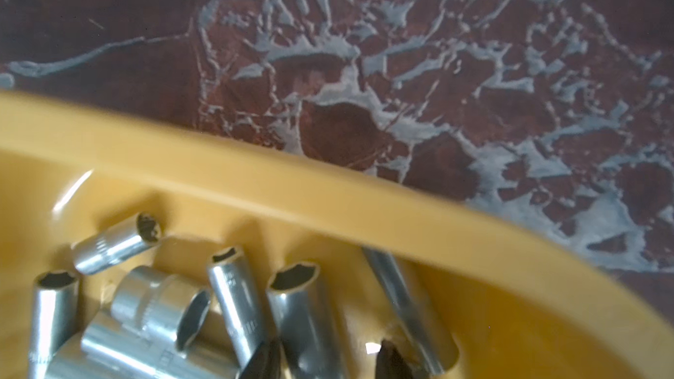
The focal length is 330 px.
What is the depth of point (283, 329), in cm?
9.2
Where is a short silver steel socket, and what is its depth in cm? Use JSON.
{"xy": [127, 239], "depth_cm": 9.7}
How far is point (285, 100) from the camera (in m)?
0.098
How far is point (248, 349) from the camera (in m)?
0.099
